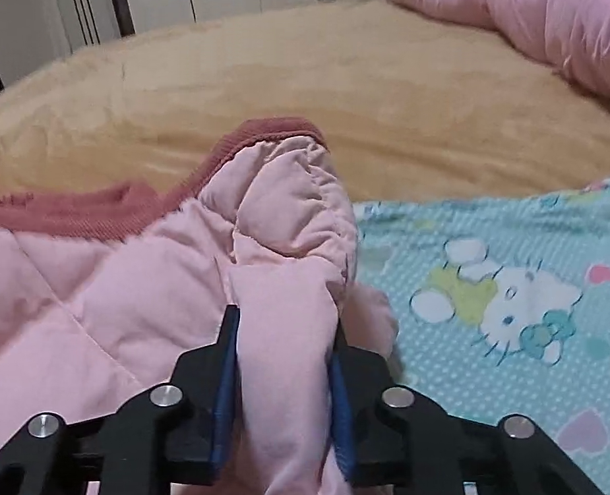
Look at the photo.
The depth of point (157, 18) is 79.0 in.
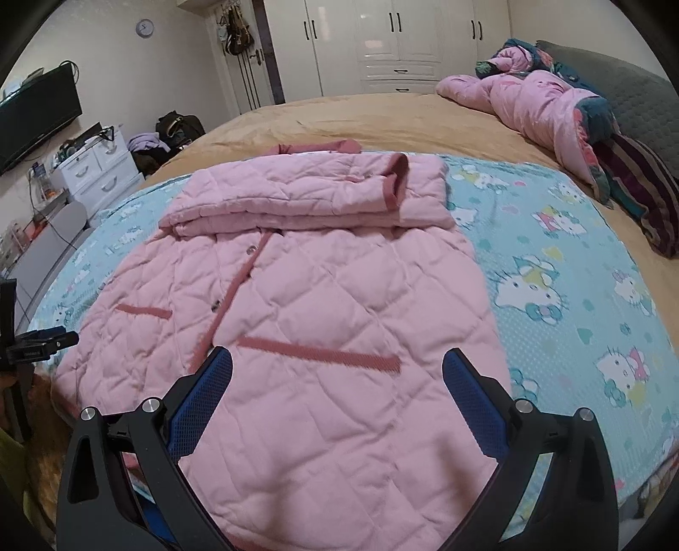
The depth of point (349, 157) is 14.9 in.
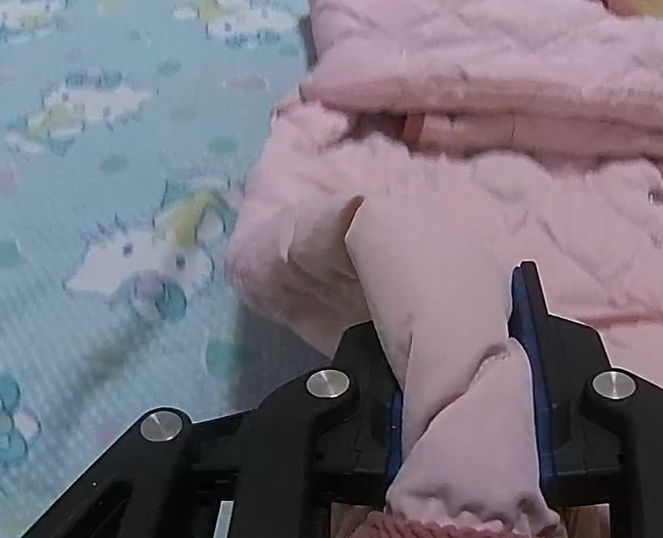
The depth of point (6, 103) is 14.7 in.
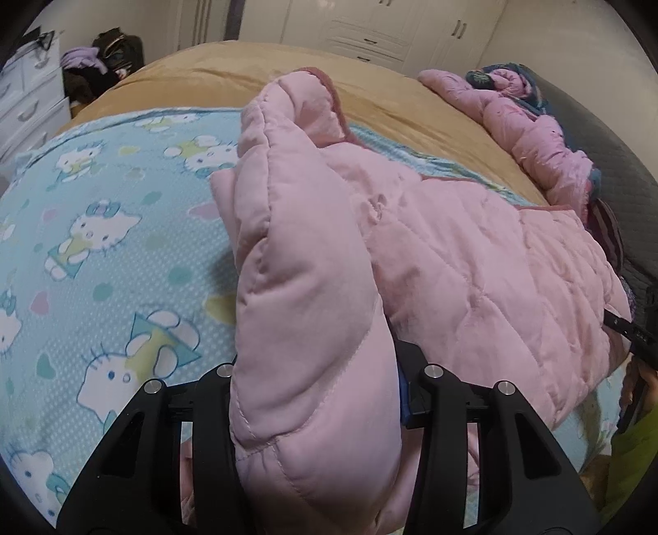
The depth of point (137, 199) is 8.5 in.
